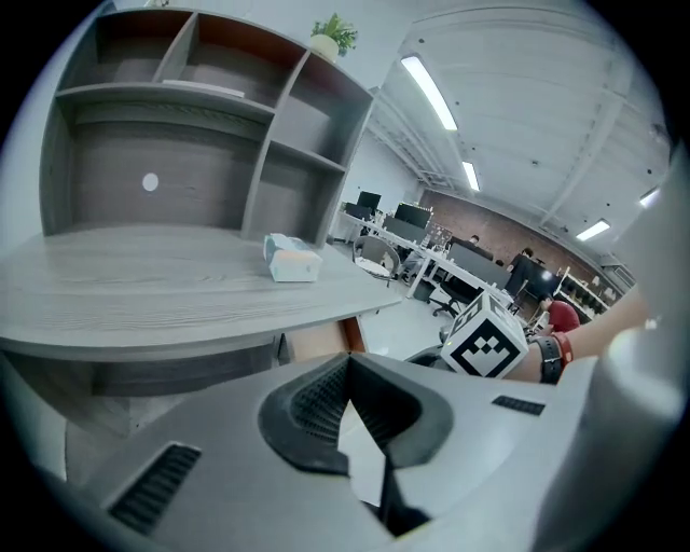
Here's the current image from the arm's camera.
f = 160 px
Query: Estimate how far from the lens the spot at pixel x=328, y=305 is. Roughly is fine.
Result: approximately 1 ft
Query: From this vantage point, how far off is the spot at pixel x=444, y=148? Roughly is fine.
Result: approximately 8 ft
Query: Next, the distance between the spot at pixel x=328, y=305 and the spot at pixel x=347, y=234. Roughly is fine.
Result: approximately 12 ft
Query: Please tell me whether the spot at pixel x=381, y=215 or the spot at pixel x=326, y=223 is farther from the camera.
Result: the spot at pixel x=381, y=215
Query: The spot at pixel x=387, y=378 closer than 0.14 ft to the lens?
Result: no
